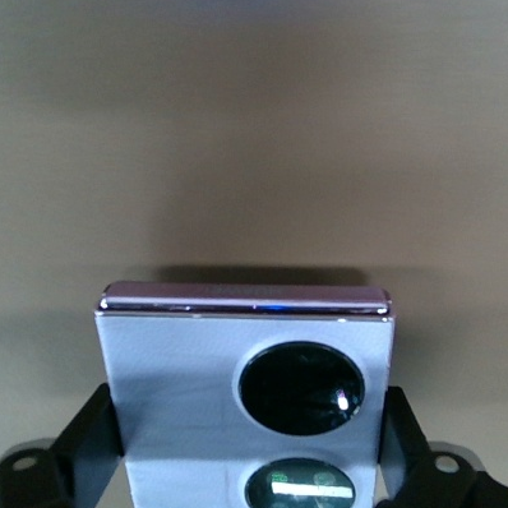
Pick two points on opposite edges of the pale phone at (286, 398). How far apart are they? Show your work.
Actual span ≈ 7.2 cm
Opposite edges: (112, 398), (383, 398)
Span in the image = 383 - 112 = 271 px
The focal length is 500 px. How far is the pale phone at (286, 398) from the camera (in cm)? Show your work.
Distance = focal length × actual span / span in the image = 500 × 7.2 / 271 = 13.3 cm
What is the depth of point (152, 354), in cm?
12.5
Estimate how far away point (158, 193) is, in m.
0.128
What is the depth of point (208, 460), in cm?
13.9
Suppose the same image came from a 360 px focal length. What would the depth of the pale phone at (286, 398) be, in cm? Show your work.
Distance = focal length × actual span / span in the image = 360 × 7.2 / 271 = 9.6 cm
